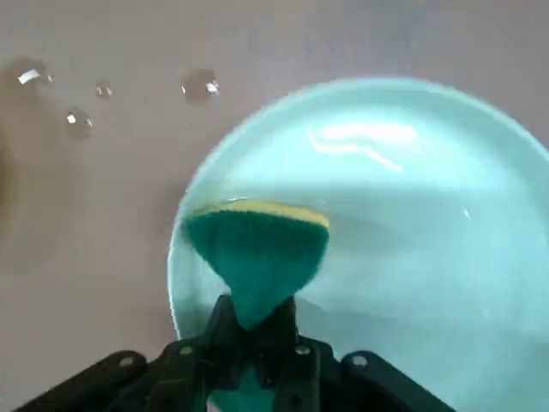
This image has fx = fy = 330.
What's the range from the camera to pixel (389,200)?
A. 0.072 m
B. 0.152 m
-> B
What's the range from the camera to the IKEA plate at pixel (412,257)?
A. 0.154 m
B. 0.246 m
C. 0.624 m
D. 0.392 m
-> A
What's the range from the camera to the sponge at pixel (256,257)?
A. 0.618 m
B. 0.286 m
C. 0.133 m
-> C
